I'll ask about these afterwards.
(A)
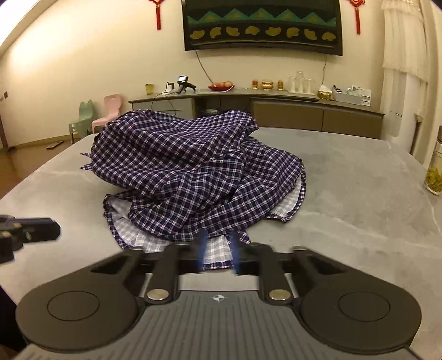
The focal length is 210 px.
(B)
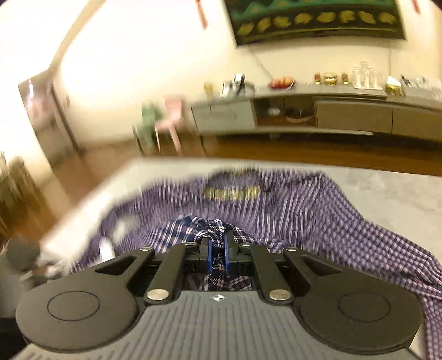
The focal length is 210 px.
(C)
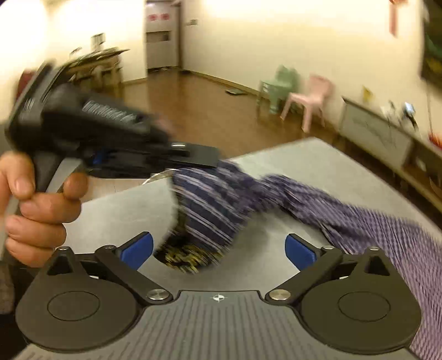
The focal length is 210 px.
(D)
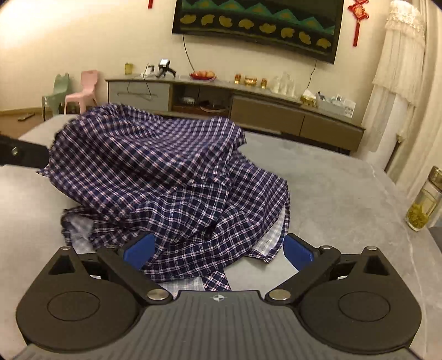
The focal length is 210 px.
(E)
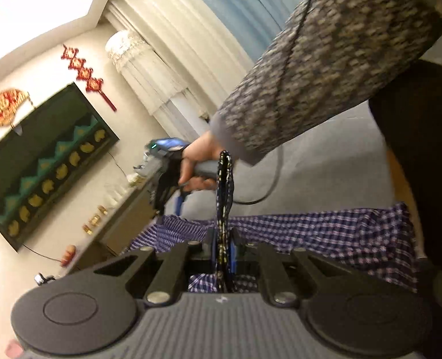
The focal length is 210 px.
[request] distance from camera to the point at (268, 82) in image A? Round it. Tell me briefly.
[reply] Maybe 1.7 meters.
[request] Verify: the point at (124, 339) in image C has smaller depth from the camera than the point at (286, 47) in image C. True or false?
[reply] True.
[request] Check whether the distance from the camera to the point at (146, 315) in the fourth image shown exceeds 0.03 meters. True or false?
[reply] True.
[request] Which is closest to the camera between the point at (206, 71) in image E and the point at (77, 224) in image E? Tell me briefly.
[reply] Looks like the point at (77, 224) in image E.
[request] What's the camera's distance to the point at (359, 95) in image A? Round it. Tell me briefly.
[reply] 1.5 meters or so.
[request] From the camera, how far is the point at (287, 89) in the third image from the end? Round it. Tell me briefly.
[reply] Depth: 2.1 meters.
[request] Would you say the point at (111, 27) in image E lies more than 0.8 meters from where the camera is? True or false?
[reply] True.
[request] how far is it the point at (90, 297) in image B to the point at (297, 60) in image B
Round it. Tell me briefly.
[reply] Somewhere around 1.9 meters.
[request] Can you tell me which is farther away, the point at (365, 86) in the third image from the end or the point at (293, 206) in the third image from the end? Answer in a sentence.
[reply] It would be the point at (365, 86) in the third image from the end.
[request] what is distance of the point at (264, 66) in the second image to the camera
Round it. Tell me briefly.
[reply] 1.6 meters or so.
